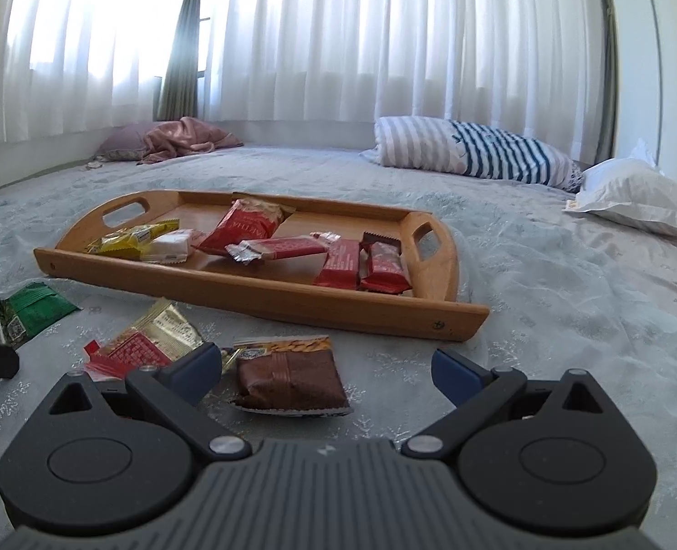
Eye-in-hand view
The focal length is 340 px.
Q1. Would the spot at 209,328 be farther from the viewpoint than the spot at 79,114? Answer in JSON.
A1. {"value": false}

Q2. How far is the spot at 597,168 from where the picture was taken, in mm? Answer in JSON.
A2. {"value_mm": 1043}

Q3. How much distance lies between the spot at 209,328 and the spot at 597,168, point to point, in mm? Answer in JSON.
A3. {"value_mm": 1497}

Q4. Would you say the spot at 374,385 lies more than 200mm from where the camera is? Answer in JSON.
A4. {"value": false}

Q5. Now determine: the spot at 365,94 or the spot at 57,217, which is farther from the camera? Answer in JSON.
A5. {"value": "spot at 365,94"}

